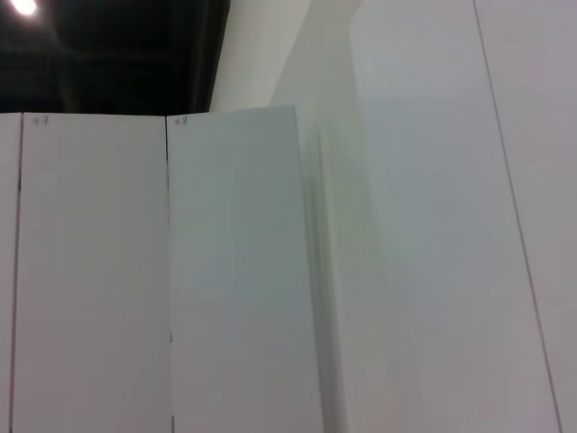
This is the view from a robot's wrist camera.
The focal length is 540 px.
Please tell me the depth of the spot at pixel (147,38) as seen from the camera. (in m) Seen from the camera, the spot at pixel (147,38) lies at a depth of 4.17 m.
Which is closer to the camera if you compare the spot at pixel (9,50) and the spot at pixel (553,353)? Looking at the spot at pixel (9,50) and the spot at pixel (553,353), the camera sits closer to the spot at pixel (553,353).
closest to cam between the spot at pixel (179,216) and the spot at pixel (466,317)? Weighing the spot at pixel (179,216) against the spot at pixel (466,317) for camera distance, the nearer is the spot at pixel (466,317).
